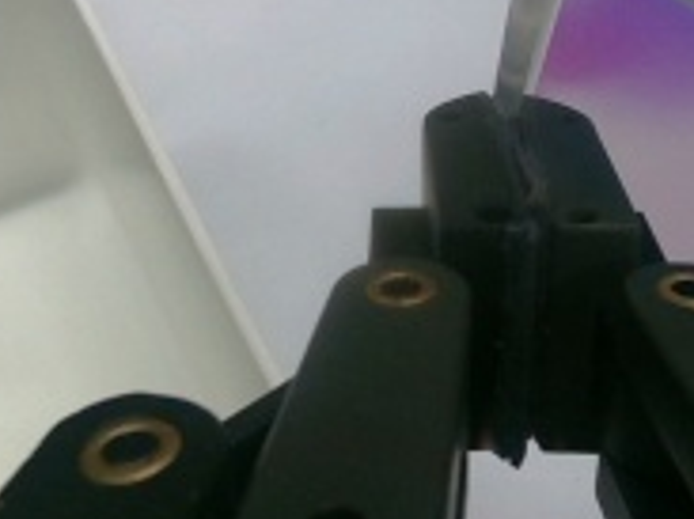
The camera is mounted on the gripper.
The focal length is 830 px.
Operator: Would you say the point at (x=468, y=270) or the point at (x=108, y=28) is farther from the camera?
A) the point at (x=108, y=28)
B) the point at (x=468, y=270)
Robot: A
Operator: Looking at this photo, what's the depth of the point at (x=635, y=407)?
A) 4.8 centimeters
B) 7.9 centimeters
Robot: B
Operator: Of the point at (x=51, y=111) and the point at (x=661, y=342), which has the smaller depth?
A) the point at (x=661, y=342)
B) the point at (x=51, y=111)
Robot: A
